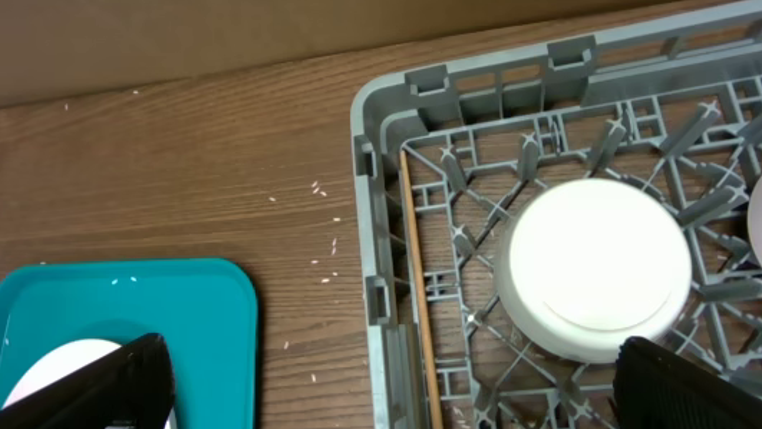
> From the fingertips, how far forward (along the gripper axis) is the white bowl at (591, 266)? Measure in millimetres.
About 151 mm, forward only.
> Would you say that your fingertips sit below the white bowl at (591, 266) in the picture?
Yes.
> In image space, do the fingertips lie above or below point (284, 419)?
The fingertips appear above point (284, 419) in the photo.
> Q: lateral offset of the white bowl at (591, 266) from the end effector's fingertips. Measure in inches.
That's 4.4 in to the right.
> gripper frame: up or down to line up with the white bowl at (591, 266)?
Move down.
